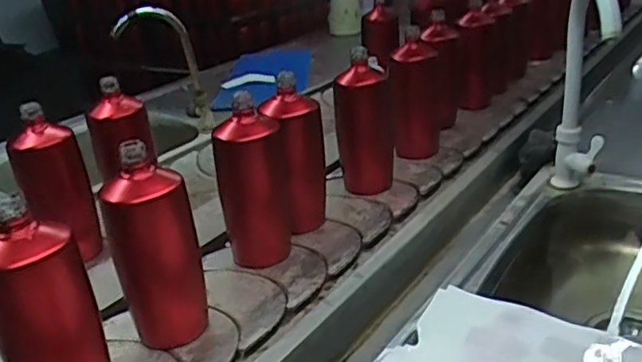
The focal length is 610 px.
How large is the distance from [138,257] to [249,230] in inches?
7.15

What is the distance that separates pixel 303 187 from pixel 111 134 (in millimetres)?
298

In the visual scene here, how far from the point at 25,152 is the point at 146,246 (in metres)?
0.278

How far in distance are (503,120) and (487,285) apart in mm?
466

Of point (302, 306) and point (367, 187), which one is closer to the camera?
point (302, 306)

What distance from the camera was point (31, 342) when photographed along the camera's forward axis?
0.512 m

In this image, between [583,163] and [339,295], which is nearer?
[339,295]

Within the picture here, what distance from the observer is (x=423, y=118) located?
100.5 cm

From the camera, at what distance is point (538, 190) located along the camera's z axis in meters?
0.926

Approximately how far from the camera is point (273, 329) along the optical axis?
0.636 metres

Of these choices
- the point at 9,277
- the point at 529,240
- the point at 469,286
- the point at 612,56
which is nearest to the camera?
the point at 9,277

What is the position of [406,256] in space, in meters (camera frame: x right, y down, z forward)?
(0.106, 0.093, 0.758)

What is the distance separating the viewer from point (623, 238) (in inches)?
33.63

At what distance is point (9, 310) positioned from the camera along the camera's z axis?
0.498 meters

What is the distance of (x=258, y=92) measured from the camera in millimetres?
1776

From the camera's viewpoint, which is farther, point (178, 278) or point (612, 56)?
point (612, 56)

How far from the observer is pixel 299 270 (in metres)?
0.736

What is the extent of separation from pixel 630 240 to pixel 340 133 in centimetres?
44.0

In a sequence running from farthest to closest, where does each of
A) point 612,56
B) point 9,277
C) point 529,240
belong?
point 612,56, point 529,240, point 9,277

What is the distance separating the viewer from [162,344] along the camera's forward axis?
2.098ft

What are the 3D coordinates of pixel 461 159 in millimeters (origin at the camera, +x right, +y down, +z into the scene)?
(231, -36, 1007)

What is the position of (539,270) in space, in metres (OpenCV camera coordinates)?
(0.307, 0.126, 0.863)

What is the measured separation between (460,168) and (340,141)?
7.98 inches
